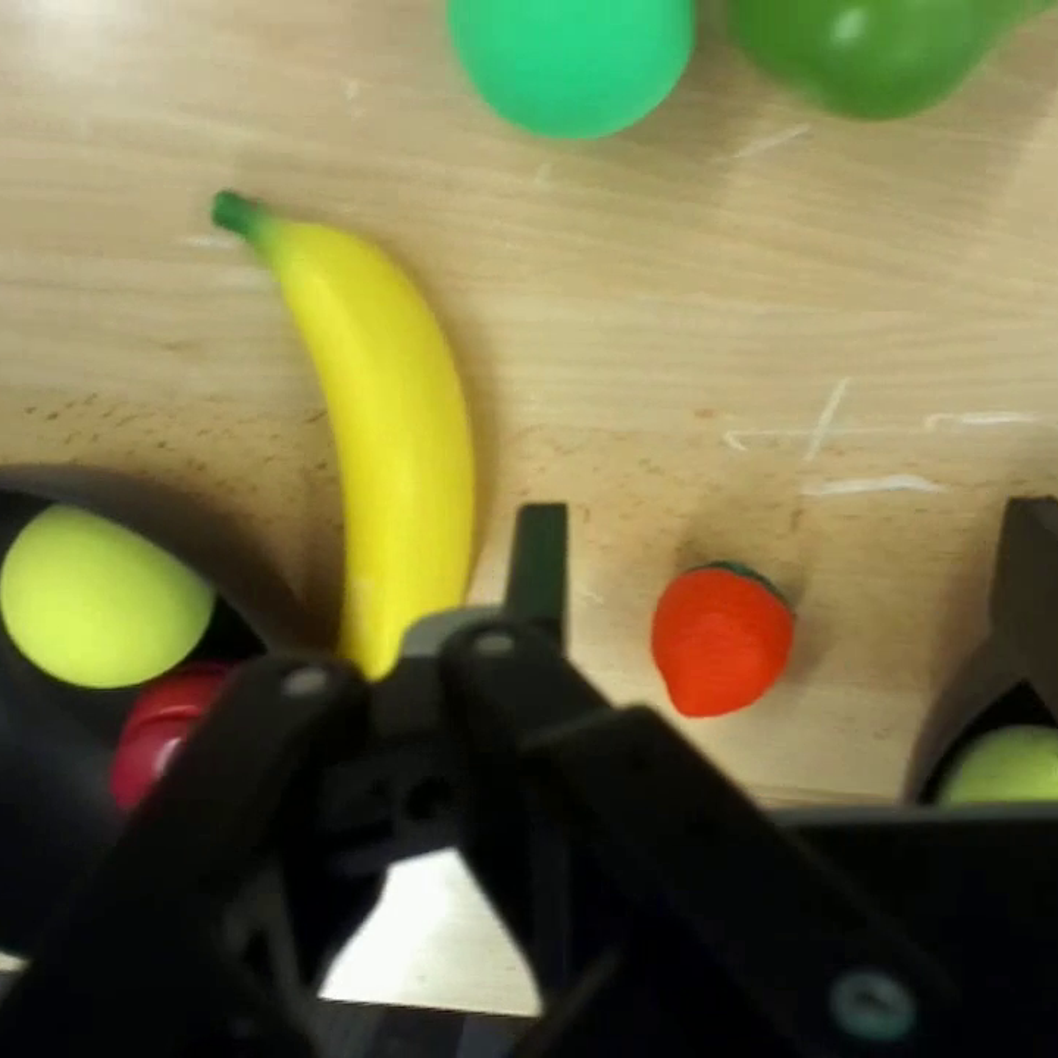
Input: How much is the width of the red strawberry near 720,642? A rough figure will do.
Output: 4 centimetres
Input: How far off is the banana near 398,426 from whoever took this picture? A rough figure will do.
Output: 31 centimetres
